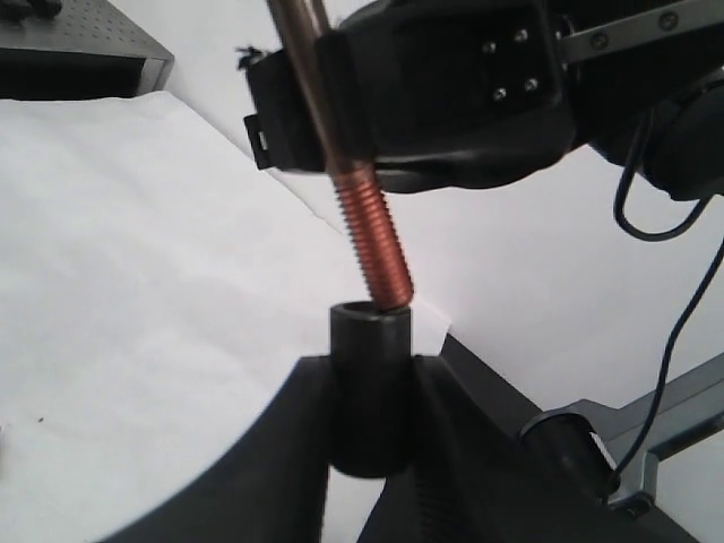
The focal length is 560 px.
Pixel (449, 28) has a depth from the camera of 11.8cm.
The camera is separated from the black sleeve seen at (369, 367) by 10.9cm.
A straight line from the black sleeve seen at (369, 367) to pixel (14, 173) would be 59.0cm long.
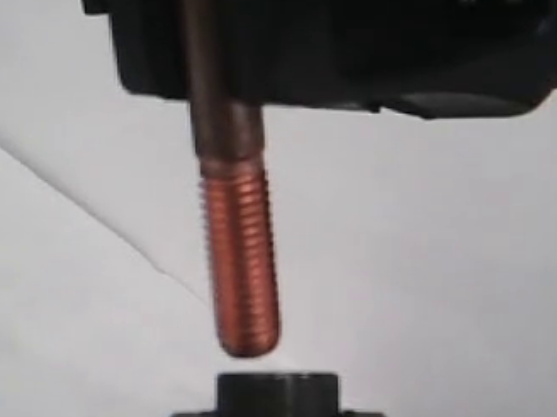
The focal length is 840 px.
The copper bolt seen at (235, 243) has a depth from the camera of 11.0cm.
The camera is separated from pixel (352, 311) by 80.9cm.
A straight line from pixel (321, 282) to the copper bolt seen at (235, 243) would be 70.5cm long.
